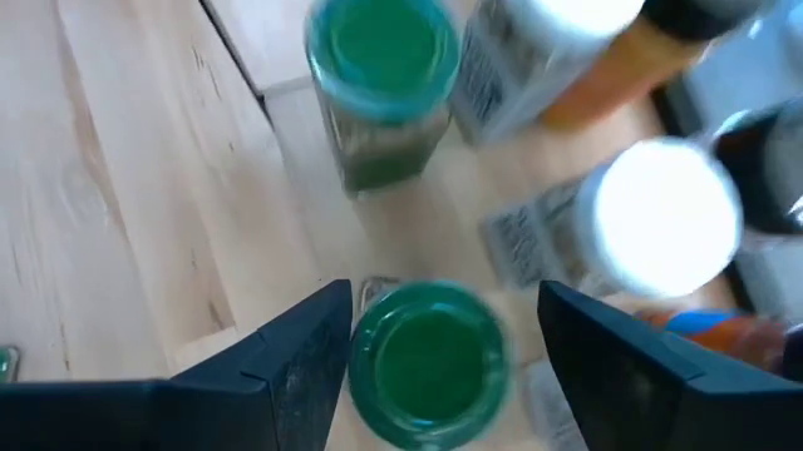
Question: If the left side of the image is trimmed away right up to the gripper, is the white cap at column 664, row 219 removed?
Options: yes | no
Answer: no

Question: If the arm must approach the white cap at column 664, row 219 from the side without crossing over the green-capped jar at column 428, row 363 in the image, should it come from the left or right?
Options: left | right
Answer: right

